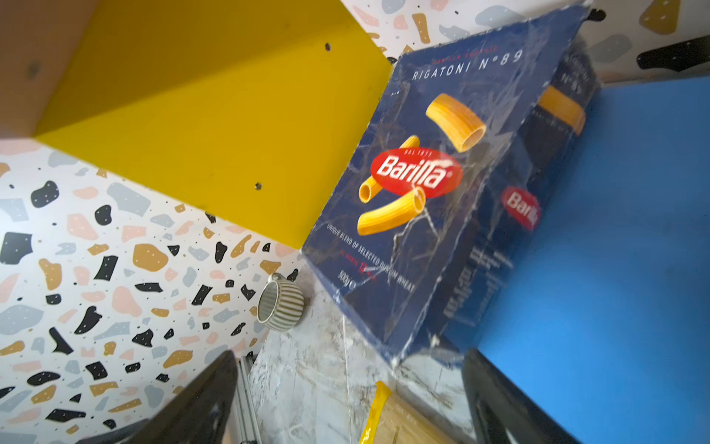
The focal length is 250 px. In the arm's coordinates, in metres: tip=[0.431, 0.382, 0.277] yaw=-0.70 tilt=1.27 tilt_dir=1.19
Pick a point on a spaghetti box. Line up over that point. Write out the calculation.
Spaghetti box: at (427, 222)
Spot straight below the gripper: (407, 374)
Offset right in the image ≈ 0.026 m
Offset up in the image ≈ 0.072 m
Image right, in the arm's axes = (cos(yaw), sin(yaw)) = (cos(-0.70), sin(-0.70)) = (0.765, -0.644)
Image up, in the arm's axes = (-sin(yaw), cos(yaw)) = (0.644, 0.765)
Move = offset right · image right + offset up · image up = 0.026 · (0.765, -0.644) + 0.072 · (0.644, 0.765) = (0.066, 0.038) m
Goal = tip + move = (0.431, 0.382) + (0.066, 0.038) = (0.497, 0.420) m
Distance to move = √(0.066² + 0.038²) = 0.076 m
Lined up already (within 0.02 m)? 0.076 ≥ 0.02, so no
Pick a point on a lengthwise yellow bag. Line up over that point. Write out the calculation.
Lengthwise yellow bag: at (398, 424)
Spot straight below the gripper: (407, 374)
Offset right in the image ≈ -0.148 m
Offset up in the image ≈ -0.015 m
Image right, in the arm's axes = (cos(yaw), sin(yaw)) = (cos(-0.70), sin(-0.70)) = (0.765, -0.644)
Image up, in the arm's axes = (-sin(yaw), cos(yaw)) = (0.644, 0.765)
Move = offset right · image right + offset up · image up = -0.148 · (0.765, -0.644) + (-0.015) · (0.644, 0.765) = (-0.123, 0.084) m
Goal = tip + move = (0.431, 0.382) + (-0.123, 0.084) = (0.308, 0.466) m
Distance to move = √((-0.123)² + 0.084²) = 0.149 m
Lined up already (within 0.02 m)? 0.149 ≥ 0.02, so no
